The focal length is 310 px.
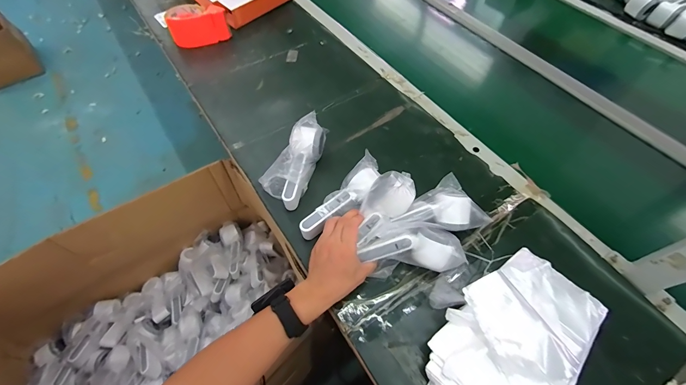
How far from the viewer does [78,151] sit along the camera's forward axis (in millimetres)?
1596

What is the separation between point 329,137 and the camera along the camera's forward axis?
64.7 cm

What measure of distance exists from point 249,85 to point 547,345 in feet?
2.42

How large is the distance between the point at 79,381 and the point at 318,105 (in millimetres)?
884

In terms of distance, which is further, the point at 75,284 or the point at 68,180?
the point at 68,180

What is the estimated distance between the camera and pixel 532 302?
433 millimetres

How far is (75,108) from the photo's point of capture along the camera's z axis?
1.71 metres

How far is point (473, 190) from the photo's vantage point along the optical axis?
0.58 meters

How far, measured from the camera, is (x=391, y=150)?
63.6 centimetres

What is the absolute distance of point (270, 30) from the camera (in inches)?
33.75

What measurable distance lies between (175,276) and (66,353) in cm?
28.1

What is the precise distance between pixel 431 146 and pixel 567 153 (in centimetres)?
153.1

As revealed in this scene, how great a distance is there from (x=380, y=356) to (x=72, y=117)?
80.51 inches

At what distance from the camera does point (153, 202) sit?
0.72 metres

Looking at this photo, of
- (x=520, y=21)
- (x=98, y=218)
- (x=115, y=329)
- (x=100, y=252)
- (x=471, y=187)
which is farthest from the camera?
(x=520, y=21)

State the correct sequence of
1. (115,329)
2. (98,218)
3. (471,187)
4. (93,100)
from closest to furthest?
1. (471,187)
2. (98,218)
3. (115,329)
4. (93,100)

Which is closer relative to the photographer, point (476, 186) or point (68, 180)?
point (476, 186)

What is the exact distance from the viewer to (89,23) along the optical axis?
2141 millimetres

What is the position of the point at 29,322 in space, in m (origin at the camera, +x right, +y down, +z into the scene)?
(-0.739, 0.306, 0.739)

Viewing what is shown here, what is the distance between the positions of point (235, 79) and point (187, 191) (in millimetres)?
294

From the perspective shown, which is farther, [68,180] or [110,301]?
[68,180]

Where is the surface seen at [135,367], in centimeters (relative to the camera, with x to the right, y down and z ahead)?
(-49.9, 42.1, 75.5)

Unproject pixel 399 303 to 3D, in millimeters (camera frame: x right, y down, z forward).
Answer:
(86, 169, 477)
